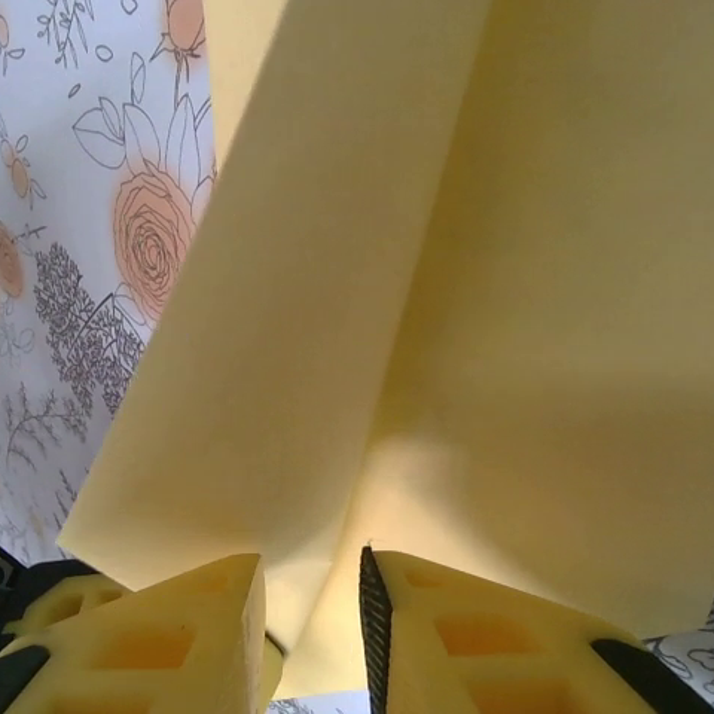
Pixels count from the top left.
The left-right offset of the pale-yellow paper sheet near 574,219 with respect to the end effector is 3.3 cm to the right.
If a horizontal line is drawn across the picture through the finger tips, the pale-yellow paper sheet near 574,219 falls above it.
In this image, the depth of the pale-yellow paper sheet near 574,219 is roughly 7.5 cm.
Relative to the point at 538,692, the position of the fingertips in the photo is higher.
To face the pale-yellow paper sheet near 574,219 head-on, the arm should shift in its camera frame up.
